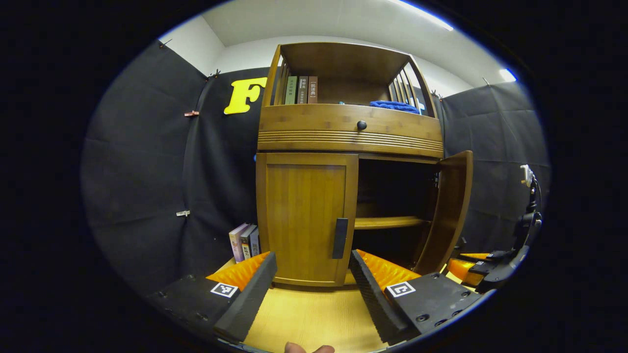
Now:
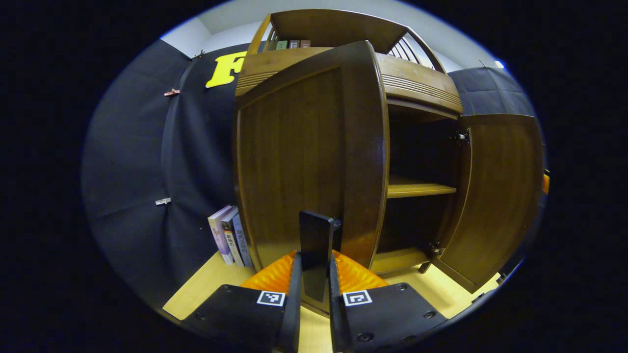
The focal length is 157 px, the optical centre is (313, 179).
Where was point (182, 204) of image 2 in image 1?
[200, 217]
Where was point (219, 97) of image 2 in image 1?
[237, 127]
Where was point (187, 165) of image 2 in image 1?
[206, 184]
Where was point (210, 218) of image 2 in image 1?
[230, 233]
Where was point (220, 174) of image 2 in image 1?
[237, 195]
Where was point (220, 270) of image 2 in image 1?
hidden
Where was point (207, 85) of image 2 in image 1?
[225, 111]
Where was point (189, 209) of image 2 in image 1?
[205, 222]
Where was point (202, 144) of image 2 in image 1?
[221, 168]
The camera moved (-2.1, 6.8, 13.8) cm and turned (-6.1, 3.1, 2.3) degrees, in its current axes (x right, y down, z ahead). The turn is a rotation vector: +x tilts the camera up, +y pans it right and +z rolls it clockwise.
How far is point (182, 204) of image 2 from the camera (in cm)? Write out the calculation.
In image 1: (200, 217)
Lens distortion: too large to triangulate
Estimated depth ≈ 69.8 cm
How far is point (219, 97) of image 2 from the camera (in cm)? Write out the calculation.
In image 1: (237, 127)
Lens distortion: too large to triangulate
Estimated depth ≈ 63.8 cm
